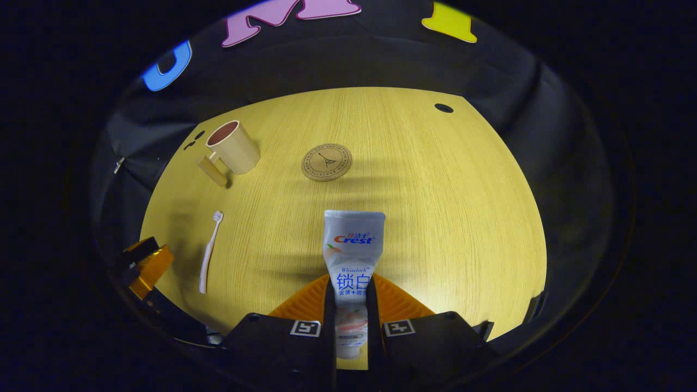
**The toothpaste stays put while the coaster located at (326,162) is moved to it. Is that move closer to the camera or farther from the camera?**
closer

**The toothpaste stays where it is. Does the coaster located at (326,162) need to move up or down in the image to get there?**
down

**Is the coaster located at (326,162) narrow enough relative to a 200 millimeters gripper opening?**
yes

